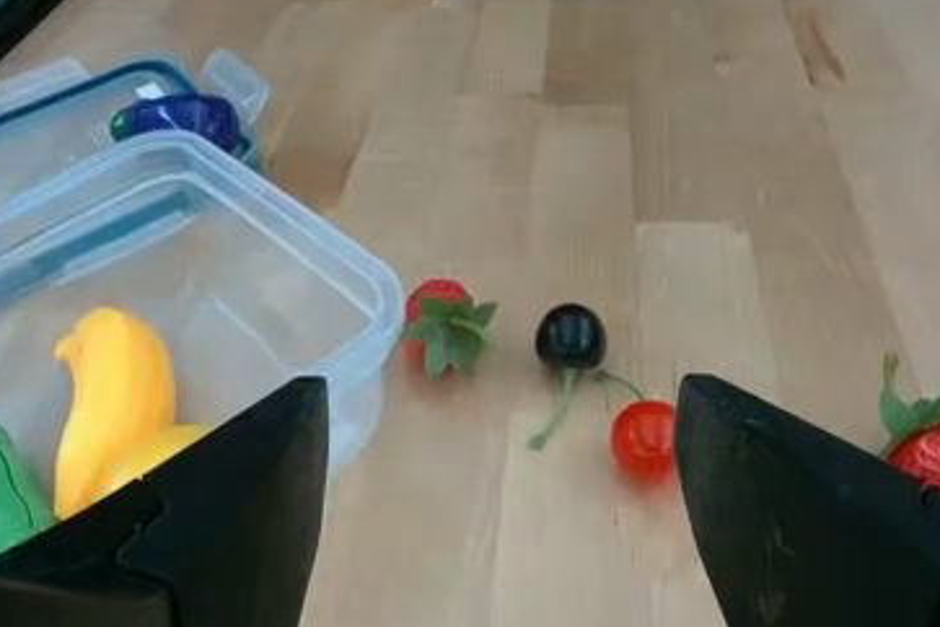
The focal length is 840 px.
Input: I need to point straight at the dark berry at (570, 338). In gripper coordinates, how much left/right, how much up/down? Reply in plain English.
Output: Aligning the claw with the dark berry at (570, 338) in the tool frame takes 4.0cm to the right and 6.8cm down.
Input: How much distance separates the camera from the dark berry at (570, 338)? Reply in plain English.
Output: Seen from the camera, the dark berry at (570, 338) lies at a depth of 30.1cm.
